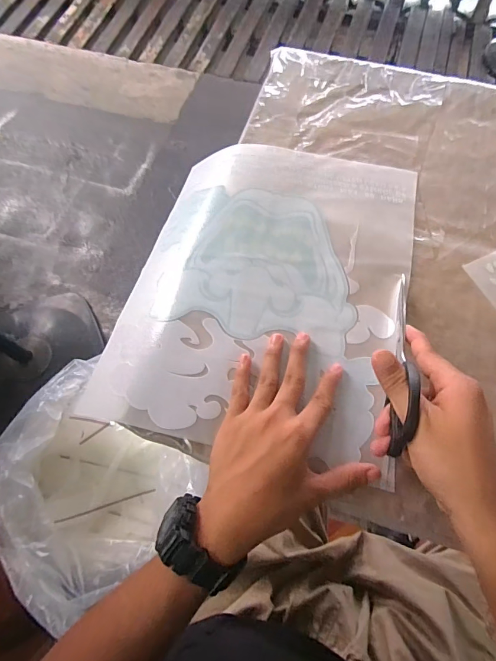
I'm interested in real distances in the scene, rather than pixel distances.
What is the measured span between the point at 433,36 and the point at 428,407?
2.293 metres

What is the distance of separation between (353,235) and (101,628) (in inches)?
16.49

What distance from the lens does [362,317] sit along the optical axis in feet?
1.210

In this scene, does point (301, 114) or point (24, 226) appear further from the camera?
point (24, 226)

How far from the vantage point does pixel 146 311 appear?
0.391 meters

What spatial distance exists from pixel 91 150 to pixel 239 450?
5.295ft

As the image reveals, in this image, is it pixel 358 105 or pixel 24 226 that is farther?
pixel 24 226

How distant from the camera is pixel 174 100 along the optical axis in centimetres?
161.1

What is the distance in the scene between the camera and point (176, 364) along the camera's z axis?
0.354m

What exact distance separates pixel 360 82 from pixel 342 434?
45.6 centimetres

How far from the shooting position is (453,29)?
181.3 cm

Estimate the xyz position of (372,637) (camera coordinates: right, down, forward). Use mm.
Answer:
(155, 384, 466)

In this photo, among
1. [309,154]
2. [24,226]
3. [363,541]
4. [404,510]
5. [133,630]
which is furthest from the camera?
[24,226]

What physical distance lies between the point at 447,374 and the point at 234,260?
0.742 feet

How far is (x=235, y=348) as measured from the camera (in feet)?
1.178

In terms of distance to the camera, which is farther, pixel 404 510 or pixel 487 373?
pixel 487 373

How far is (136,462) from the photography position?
2.696ft

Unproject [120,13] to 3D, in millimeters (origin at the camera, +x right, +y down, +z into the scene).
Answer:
(-661, -1641, 1929)

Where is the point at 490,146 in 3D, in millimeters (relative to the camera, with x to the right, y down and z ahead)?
(294, -224, 452)

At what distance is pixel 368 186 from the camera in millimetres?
426

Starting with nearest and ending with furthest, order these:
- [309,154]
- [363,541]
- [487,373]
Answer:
[487,373] → [309,154] → [363,541]

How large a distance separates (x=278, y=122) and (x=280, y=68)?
10.0 cm

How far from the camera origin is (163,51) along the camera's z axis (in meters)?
1.824
